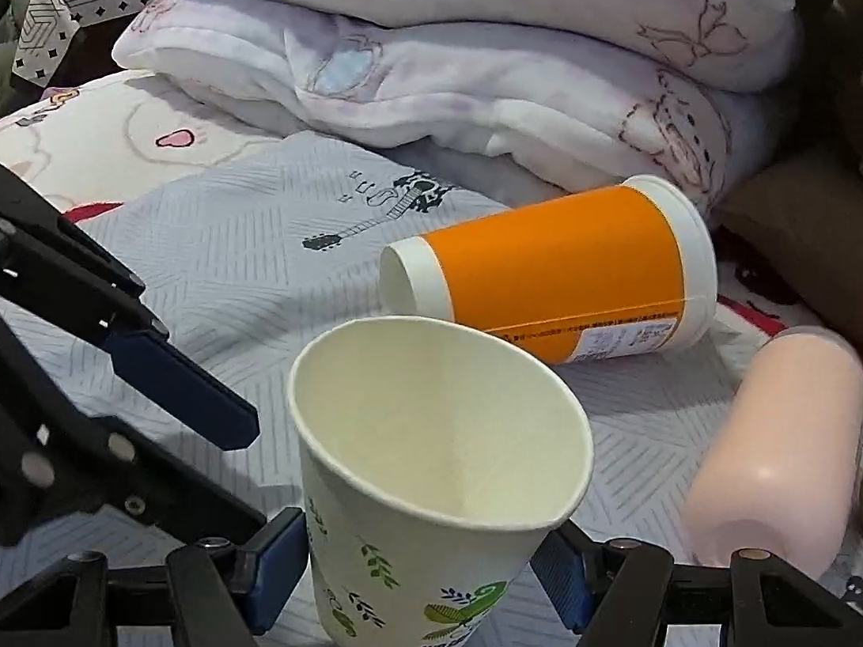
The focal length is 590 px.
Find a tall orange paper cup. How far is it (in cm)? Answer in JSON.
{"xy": [611, 270], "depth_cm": 22.6}
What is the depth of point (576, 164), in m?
0.314
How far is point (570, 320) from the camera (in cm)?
22.7
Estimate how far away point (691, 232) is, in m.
0.230
